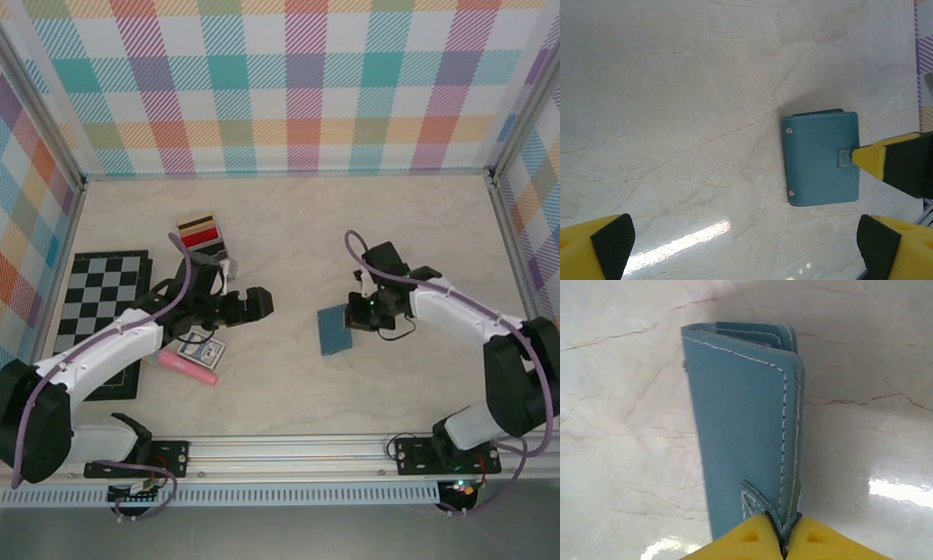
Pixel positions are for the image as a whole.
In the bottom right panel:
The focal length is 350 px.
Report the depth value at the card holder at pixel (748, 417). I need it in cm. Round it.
10
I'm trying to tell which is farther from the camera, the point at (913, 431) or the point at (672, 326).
point at (672, 326)
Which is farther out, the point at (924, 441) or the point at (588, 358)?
point at (588, 358)
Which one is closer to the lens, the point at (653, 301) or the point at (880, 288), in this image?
point at (880, 288)
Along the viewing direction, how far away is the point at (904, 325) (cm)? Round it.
11
